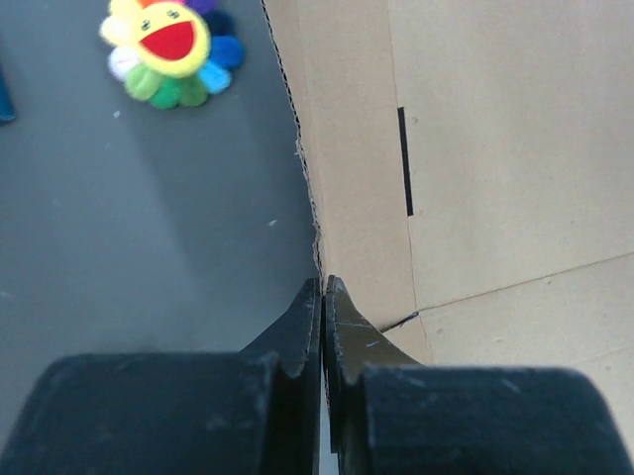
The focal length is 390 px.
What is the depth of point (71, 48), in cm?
21.4
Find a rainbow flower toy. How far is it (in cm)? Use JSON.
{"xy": [176, 51], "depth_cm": 20.7}
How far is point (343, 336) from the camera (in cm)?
8.9
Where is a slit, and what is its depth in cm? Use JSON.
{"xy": [401, 109], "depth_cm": 21.4}
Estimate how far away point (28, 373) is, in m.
0.197
